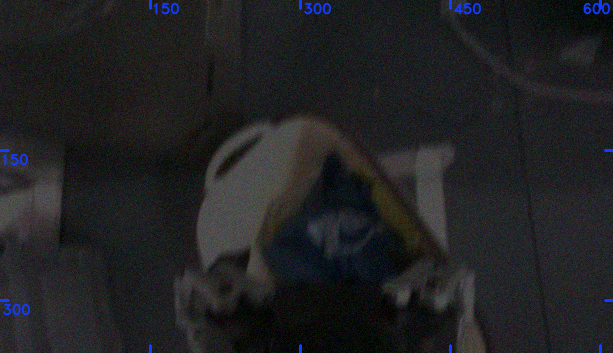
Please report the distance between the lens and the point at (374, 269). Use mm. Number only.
604

